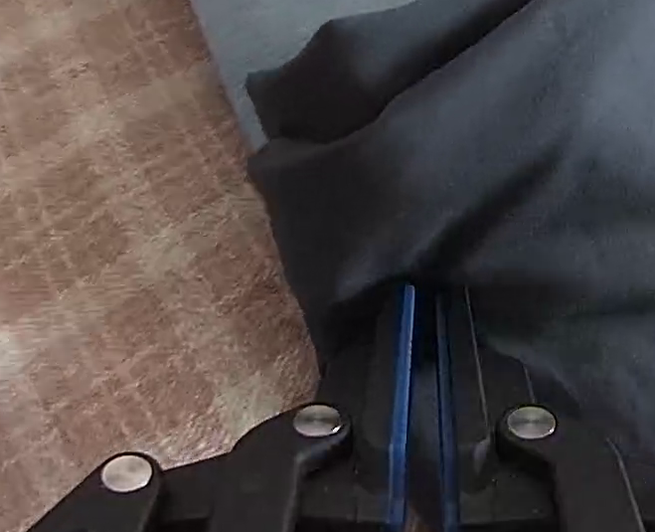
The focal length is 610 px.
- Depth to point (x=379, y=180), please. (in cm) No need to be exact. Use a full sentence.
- In camera coordinates, point (x=379, y=180) has a depth of 11 cm.
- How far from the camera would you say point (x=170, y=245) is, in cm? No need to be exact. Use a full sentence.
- The range from the camera to point (x=170, y=245) is 14 cm.
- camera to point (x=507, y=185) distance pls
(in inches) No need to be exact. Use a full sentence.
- In this image, the depth of point (x=507, y=185) is roughly 4 in.
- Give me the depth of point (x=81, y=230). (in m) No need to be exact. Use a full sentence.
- Relative to the camera, point (x=81, y=230) sits at a depth of 0.14 m.
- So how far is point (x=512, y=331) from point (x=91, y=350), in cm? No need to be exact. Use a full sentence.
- The straight-line distance between point (x=512, y=331) and point (x=91, y=350) is 9 cm.
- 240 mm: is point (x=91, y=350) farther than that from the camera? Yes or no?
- No.
